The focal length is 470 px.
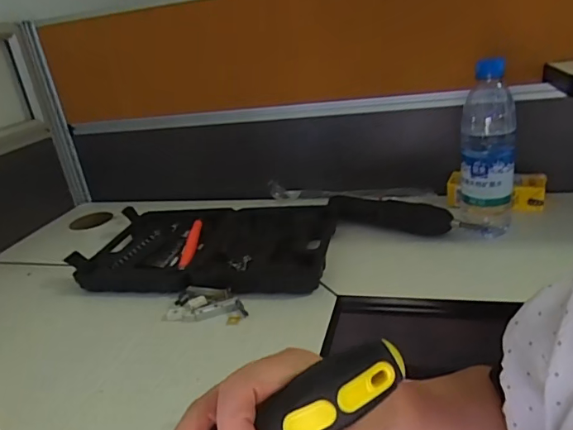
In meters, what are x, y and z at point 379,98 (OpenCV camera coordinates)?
(0.141, -0.177, 0.711)

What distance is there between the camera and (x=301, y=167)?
799 mm

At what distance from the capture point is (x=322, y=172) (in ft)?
2.596

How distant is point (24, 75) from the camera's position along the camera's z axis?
2.893 feet

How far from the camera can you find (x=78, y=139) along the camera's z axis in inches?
35.44

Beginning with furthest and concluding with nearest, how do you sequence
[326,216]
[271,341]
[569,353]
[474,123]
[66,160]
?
[66,160] > [326,216] > [474,123] > [271,341] > [569,353]

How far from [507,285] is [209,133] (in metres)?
0.528

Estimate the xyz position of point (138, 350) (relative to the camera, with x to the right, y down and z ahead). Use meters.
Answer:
(-0.158, 0.144, 0.497)

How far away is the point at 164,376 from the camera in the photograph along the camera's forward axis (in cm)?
45.2

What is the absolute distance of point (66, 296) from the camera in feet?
2.054

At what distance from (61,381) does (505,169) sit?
1.824 ft

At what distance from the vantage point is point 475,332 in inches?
21.39

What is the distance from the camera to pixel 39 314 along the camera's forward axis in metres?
0.600

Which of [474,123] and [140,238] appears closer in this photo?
[474,123]

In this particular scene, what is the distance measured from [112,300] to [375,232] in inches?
14.41

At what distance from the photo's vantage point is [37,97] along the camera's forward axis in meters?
0.897

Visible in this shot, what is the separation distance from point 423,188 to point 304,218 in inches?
8.28

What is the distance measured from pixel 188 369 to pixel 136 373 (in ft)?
0.170

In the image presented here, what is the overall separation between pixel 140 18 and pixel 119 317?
498mm

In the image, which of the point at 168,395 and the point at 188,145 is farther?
the point at 188,145

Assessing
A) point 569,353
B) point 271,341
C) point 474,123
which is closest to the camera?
point 569,353

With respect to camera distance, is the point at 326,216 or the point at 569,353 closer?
the point at 569,353

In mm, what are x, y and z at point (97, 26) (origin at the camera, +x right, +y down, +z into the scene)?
(-332, -331, 821)
